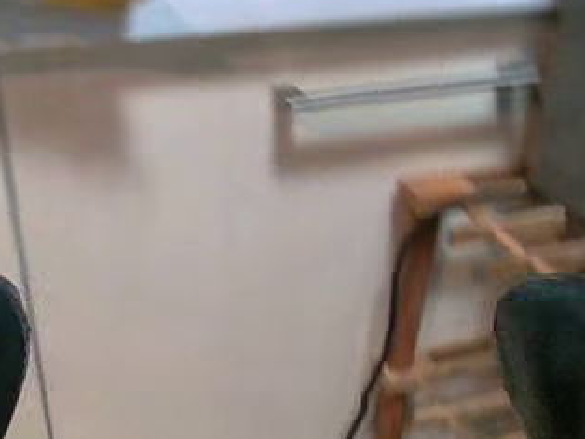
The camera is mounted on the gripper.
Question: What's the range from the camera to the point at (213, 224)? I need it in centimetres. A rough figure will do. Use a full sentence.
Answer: The point at (213, 224) appears at a camera distance of 57 cm.

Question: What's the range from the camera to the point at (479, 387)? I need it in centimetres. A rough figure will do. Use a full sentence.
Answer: The point at (479, 387) appears at a camera distance of 69 cm.

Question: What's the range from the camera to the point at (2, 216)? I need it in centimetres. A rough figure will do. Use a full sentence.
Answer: The point at (2, 216) appears at a camera distance of 50 cm.

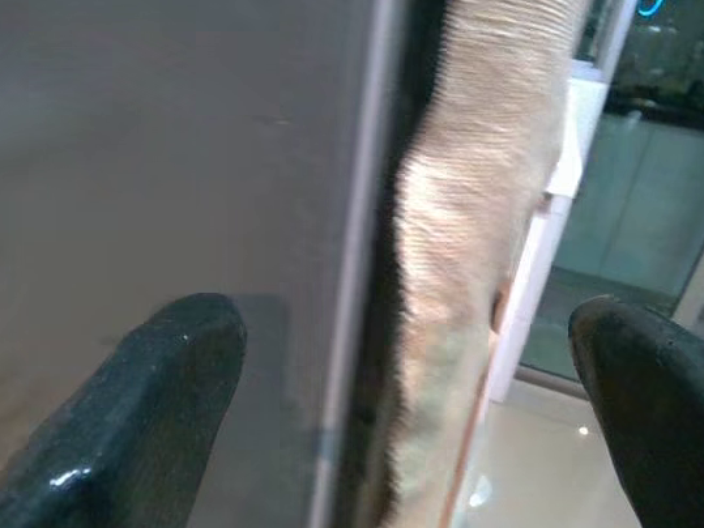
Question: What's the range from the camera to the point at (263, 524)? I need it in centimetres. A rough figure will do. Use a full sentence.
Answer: The point at (263, 524) appears at a camera distance of 26 cm.

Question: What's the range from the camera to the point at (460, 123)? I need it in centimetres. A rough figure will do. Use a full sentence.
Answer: The point at (460, 123) appears at a camera distance of 14 cm.

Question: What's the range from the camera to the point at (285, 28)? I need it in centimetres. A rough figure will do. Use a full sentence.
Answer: The point at (285, 28) appears at a camera distance of 15 cm.

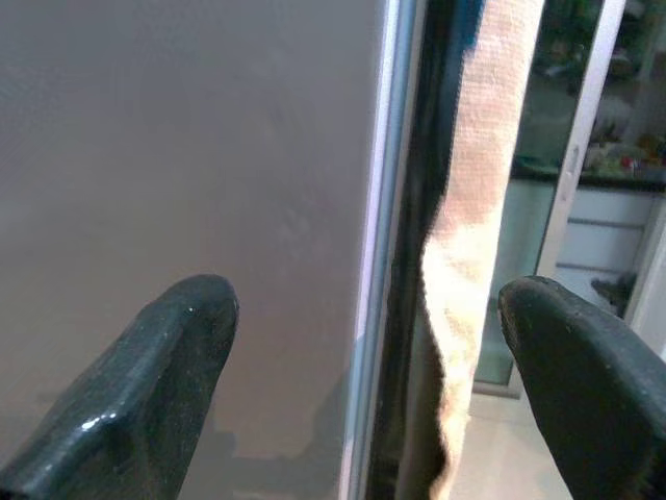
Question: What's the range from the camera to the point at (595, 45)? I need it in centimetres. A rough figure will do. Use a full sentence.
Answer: The point at (595, 45) appears at a camera distance of 111 cm.

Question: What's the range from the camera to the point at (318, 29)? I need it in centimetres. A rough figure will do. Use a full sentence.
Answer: The point at (318, 29) appears at a camera distance of 11 cm.

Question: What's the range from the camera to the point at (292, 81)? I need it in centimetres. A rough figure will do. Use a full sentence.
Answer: The point at (292, 81) appears at a camera distance of 12 cm.

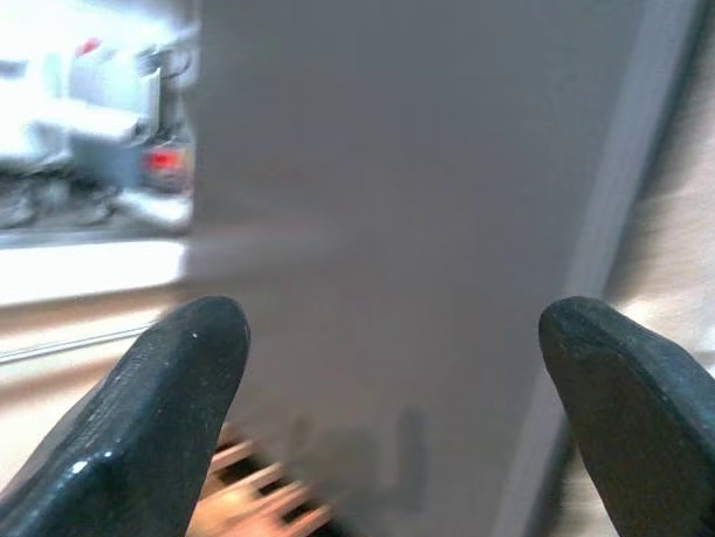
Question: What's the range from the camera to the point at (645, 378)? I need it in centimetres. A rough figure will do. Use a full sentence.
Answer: The point at (645, 378) appears at a camera distance of 7 cm.

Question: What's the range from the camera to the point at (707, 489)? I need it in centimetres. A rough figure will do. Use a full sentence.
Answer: The point at (707, 489) appears at a camera distance of 6 cm.

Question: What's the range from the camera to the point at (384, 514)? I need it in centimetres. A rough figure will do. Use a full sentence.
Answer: The point at (384, 514) appears at a camera distance of 35 cm.

